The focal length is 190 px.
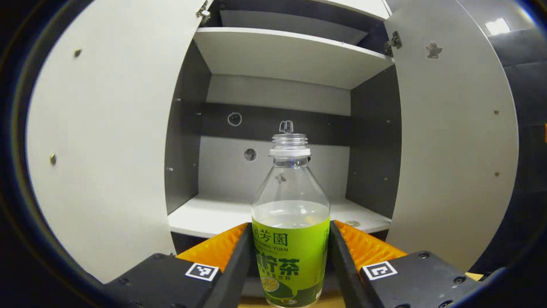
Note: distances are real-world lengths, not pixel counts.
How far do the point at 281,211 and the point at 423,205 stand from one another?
305 mm

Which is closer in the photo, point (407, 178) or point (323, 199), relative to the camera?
point (323, 199)

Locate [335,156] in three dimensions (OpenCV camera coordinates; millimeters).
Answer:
(210, 10, 601)

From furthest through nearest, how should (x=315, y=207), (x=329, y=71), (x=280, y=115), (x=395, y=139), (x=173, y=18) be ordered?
(x=280, y=115) → (x=329, y=71) → (x=395, y=139) → (x=173, y=18) → (x=315, y=207)

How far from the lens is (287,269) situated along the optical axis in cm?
11.1

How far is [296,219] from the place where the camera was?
11.1 centimetres

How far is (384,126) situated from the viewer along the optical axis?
41.4 cm

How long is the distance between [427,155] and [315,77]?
42.4cm

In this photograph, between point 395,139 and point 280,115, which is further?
point 280,115

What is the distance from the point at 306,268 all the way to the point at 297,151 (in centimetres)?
10.0

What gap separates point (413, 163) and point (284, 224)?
324mm

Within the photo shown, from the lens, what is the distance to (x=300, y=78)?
1.802ft

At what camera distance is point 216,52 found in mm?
393

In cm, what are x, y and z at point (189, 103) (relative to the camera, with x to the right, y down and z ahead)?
(-20.6, -13.3, 39.9)

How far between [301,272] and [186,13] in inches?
17.08

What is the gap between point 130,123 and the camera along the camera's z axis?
0.579 feet

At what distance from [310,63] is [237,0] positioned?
0.29 metres

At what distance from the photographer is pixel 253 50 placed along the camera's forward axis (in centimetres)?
38.9

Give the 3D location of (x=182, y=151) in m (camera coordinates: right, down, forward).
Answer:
(-0.215, -0.003, 0.401)

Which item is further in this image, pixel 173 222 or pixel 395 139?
pixel 395 139

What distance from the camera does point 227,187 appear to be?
56.8cm

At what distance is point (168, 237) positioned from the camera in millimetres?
278

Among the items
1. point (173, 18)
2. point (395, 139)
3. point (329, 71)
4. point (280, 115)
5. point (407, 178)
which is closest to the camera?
point (173, 18)
